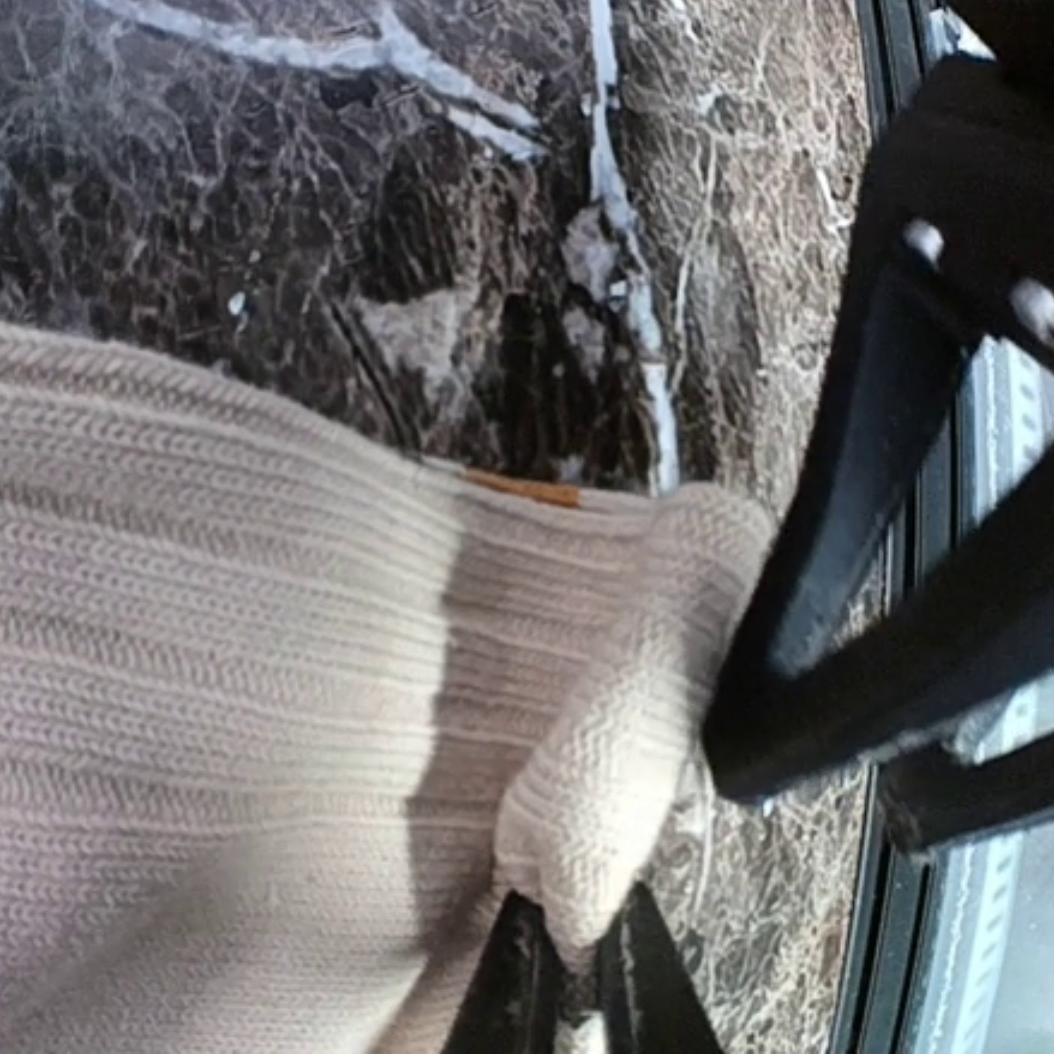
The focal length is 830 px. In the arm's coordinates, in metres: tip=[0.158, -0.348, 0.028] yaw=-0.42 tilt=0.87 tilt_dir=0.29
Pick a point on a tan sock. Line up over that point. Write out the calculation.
Tan sock: at (174, 719)
Spot straight below the gripper: (496, 875)
Error right in the picture: about -0.046 m
Error up in the picture: about 0.029 m
Picture right, in the arm's axes = (cos(yaw), sin(yaw)) = (cos(-0.42), sin(-0.42)) = (0.913, -0.408)
Picture up, in the arm's axes = (-sin(yaw), cos(yaw)) = (0.408, 0.913)
Move = error right * picture right + error up * picture up = -0.046 * (0.913, -0.408) + 0.029 * (0.408, 0.913) = (-0.030, 0.045) m
Goal = tip + move = (0.158, -0.348) + (-0.030, 0.045) = (0.128, -0.303) m
Distance to move = sqrt((-0.030)^2 + 0.045^2) = 0.054 m
Already lined up (within 0.02 m)? 0.054 >= 0.02, so no
